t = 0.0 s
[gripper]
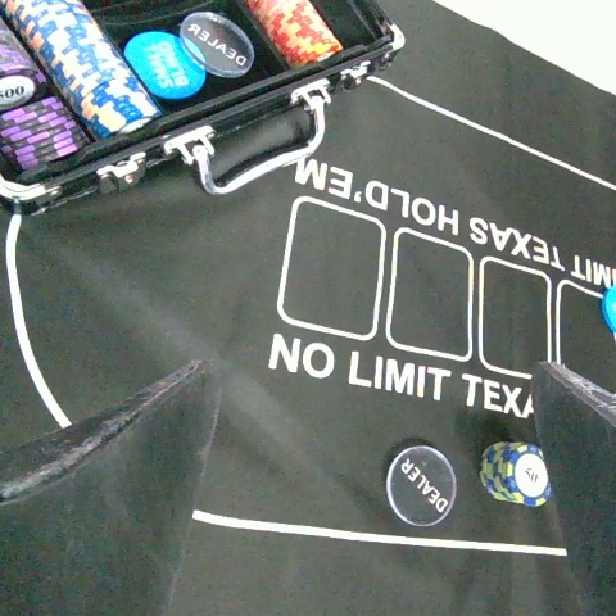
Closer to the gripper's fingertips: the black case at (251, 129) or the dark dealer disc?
dark dealer disc

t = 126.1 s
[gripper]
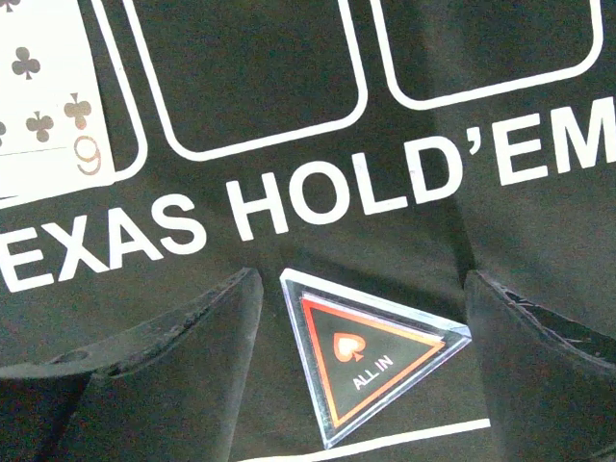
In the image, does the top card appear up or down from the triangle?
up

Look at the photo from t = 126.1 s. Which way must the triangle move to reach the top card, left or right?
left

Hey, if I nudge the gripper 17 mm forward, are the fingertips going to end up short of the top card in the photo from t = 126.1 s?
yes

